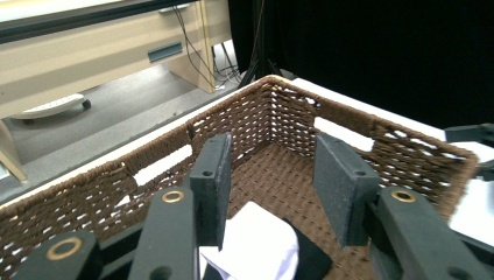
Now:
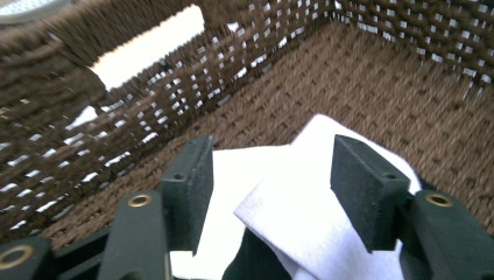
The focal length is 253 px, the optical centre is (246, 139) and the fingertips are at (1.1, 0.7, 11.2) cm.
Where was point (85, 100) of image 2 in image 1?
[127, 192]
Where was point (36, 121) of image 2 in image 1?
[102, 203]
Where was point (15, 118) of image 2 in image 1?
[94, 201]
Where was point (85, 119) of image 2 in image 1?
[124, 202]
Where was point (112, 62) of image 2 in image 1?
[144, 173]
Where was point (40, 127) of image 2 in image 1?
[102, 206]
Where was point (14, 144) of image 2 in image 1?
[88, 214]
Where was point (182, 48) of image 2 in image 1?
[179, 164]
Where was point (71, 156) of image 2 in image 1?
[111, 223]
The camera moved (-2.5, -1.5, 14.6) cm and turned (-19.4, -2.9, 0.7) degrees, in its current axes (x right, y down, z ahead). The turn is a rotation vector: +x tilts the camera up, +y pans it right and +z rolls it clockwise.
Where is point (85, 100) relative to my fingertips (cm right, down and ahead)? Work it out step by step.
In image 1: (127, 192)
Lens distortion: small
With the camera's turn undone = (127, 192) rotated by (19.4, 2.9, -0.7) degrees = (144, 106)
Disparity in x = 144 - 85 = 59 px
Pixels from centre = 144 - 246 = -102 px
Depth = (focal length * move right - pixels from centre * move ahead) / disparity = (253 * (-2.5) - (-102) * 14.6) / 59 = (-632.5 - (-1489.2)) / 59 = 856.7 / 59 = 14.5 cm
Right of the camera = (x - centre x) * depth / focal length = (85 - 246) * 14.5 / 253 = -9.2 cm
Down from the camera = (y - centre y) * depth / focal length = (100 - 139) * 14.5 / 253 = -2.2 cm
Offset = (right, down, depth) - fingertips = (-9.2, -2.2, 14.5) - (1.1, 0.7, 11.2) = (-10.3, -2.9, 3.3) cm
Between the fingers? no
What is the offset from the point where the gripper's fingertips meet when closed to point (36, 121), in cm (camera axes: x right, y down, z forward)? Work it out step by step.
In image 1: (102, 203)
Lens distortion: small
With the camera's turn undone = (102, 203) rotated by (19.4, 2.9, -0.7) degrees = (122, 117)
Disparity in x = 122 - 36 = 86 px
Pixels from centre = 122 - 246 = -124 px
Depth = (focal length * move right - pixels from centre * move ahead) / disparity = (253 * (-2.5) - (-124) * 14.6) / 86 = (-632.5 - (-1810.4)) / 86 = 1177.9 / 86 = 13.7 cm
Right of the camera = (x - centre x) * depth / focal length = (36 - 246) * 13.7 / 253 = -11.4 cm
Down from the camera = (y - centre y) * depth / focal length = (121 - 139) * 13.7 / 253 = -1.0 cm
Offset = (right, down, depth) - fingertips = (-11.4, -1.0, 13.7) - (1.1, 0.7, 11.2) = (-12.5, -1.7, 2.5) cm
Between the fingers? no
